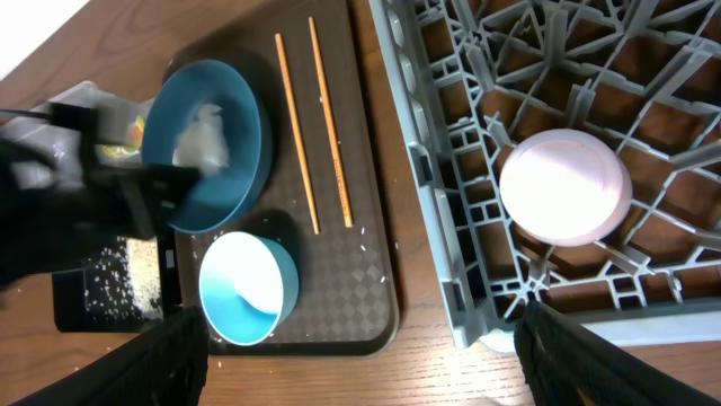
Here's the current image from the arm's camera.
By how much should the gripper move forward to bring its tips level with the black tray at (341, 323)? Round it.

22 centimeters

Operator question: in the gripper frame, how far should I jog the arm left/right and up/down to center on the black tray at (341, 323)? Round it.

left 2 centimeters, down 20 centimeters

